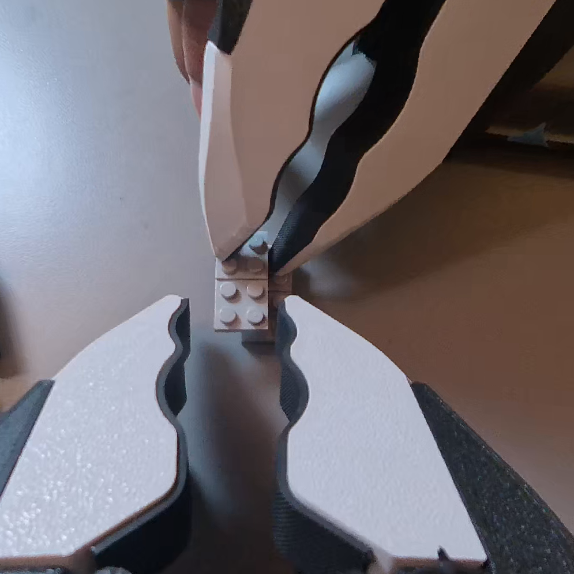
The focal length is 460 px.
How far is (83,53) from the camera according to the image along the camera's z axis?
191mm

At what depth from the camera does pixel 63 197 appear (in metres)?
0.165

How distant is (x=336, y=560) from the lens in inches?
2.58

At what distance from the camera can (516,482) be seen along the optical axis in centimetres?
7.6

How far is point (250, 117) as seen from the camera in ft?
0.361

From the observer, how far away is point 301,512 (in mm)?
67

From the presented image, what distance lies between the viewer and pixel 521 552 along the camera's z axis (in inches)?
2.55

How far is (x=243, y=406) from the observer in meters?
0.142

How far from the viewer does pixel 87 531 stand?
2.34 inches
